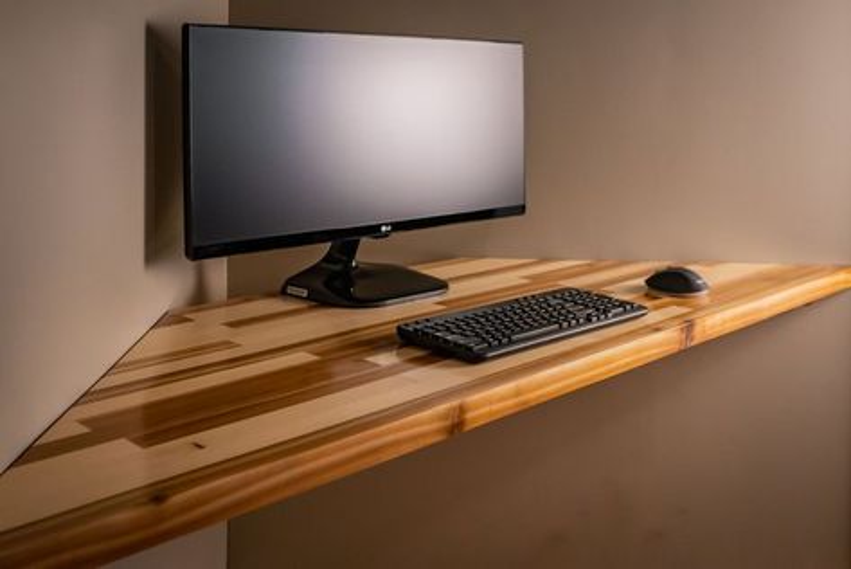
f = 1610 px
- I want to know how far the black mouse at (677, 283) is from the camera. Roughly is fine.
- 2.4 m
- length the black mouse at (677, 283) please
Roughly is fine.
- 0.1 m
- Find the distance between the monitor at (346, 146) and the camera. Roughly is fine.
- 2.3 m
